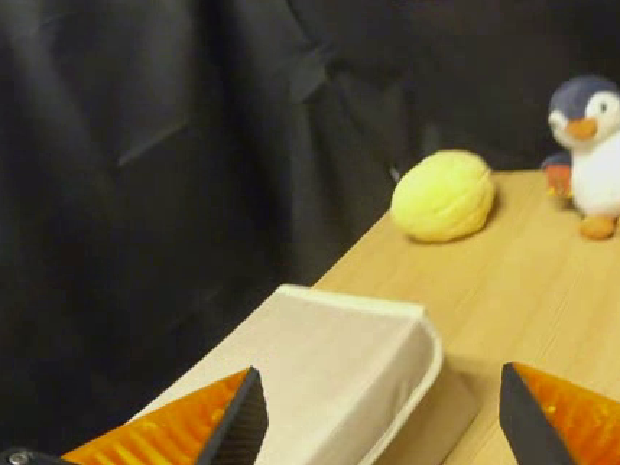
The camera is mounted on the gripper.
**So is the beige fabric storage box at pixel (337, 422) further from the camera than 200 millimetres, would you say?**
Yes

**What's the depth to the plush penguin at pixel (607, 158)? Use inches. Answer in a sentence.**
The camera is separated from the plush penguin at pixel (607, 158) by 20.6 inches.

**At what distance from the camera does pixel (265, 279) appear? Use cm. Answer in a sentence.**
In camera coordinates, pixel (265, 279) has a depth of 115.2 centimetres.

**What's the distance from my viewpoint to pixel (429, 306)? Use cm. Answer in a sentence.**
Pixel (429, 306) lies at roughly 64.3 centimetres from the camera.

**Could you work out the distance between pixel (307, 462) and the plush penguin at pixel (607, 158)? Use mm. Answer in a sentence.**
The distance of pixel (307, 462) from the plush penguin at pixel (607, 158) is about 539 millimetres.

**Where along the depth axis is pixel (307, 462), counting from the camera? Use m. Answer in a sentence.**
The camera sees pixel (307, 462) at a depth of 0.282 metres.

